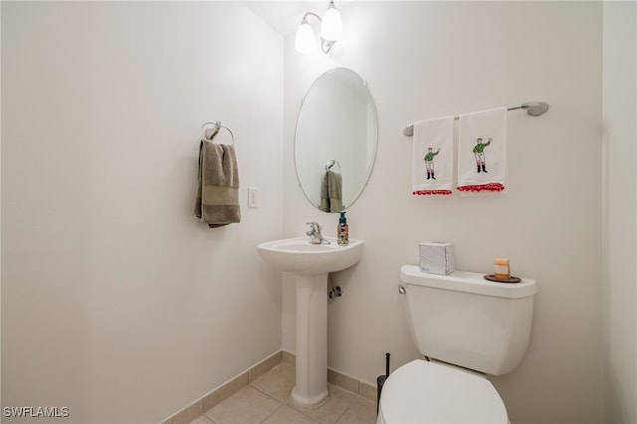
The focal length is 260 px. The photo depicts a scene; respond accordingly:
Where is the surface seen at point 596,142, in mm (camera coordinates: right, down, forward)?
(1039, -258, 973)

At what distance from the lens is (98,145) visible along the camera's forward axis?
100cm

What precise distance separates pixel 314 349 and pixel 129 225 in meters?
1.07

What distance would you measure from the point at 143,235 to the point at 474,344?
4.65 feet

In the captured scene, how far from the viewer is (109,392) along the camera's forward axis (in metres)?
1.03

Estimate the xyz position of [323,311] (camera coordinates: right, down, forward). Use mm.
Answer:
(30, 548, 1442)

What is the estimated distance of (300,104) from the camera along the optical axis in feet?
5.75

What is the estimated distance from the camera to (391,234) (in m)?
1.39

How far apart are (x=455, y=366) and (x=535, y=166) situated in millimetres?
884

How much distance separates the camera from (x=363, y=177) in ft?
4.87

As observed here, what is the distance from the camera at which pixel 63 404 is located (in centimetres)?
93

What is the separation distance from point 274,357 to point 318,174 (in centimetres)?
126

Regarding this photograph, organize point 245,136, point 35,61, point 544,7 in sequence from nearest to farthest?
1. point 35,61
2. point 544,7
3. point 245,136

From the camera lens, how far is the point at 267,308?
1726 mm

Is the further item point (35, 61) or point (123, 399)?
point (123, 399)

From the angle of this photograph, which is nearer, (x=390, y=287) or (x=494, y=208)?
(x=494, y=208)

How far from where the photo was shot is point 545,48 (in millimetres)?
1051

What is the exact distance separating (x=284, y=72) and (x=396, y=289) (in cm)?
161

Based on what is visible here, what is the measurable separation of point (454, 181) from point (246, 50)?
1.41 metres

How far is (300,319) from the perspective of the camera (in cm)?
140

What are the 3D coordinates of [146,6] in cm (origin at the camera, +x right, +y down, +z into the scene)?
(-75, -89, 113)

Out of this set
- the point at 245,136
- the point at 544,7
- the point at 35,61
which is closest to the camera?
the point at 35,61

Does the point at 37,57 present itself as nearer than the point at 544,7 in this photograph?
Yes
